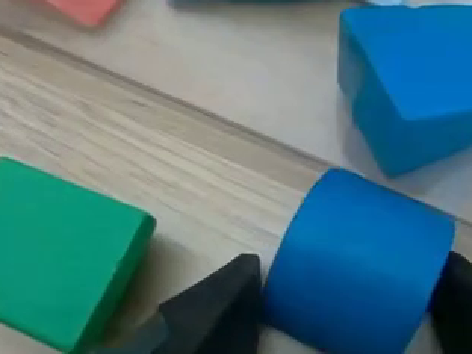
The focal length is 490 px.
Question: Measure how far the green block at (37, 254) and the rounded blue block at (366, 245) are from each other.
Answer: They're about 6.4 cm apart.

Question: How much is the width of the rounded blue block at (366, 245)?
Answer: It's about 3.0 cm across.

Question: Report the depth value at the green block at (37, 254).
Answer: Maybe 9.5 cm.

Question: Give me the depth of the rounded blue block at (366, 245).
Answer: Looks like 9.5 cm.

